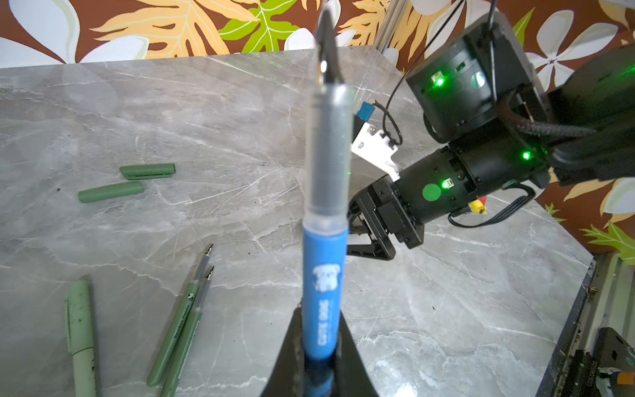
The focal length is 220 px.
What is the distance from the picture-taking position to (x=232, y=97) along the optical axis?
405 mm

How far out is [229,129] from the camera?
0.364m

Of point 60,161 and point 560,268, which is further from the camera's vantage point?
point 560,268

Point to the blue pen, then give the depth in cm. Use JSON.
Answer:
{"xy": [323, 275], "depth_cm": 5.7}

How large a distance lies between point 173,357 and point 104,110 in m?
0.328

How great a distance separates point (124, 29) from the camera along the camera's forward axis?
14.15 inches

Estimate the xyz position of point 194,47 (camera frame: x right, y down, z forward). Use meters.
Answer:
(-0.236, -0.270, 0.432)

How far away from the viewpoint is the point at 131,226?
253mm

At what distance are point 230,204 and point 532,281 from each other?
1.607 feet

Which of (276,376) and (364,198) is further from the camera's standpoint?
(364,198)

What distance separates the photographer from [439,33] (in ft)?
1.890

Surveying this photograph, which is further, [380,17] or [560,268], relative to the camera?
[380,17]

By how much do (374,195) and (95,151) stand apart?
0.351m

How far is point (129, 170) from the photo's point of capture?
0.903ft

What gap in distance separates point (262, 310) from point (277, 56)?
49.7 cm

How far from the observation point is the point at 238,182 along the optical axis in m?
0.318

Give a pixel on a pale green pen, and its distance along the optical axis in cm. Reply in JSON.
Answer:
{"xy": [80, 330], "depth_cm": 19.2}

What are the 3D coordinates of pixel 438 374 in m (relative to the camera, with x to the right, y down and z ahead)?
(0.142, 0.192, 0.258)

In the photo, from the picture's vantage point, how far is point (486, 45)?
0.149 meters
